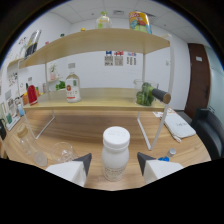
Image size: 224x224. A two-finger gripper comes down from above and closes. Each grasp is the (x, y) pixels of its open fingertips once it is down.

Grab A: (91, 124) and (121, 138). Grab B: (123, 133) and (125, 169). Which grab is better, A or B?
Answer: B

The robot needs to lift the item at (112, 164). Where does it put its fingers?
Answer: [[95, 148], [134, 151]]

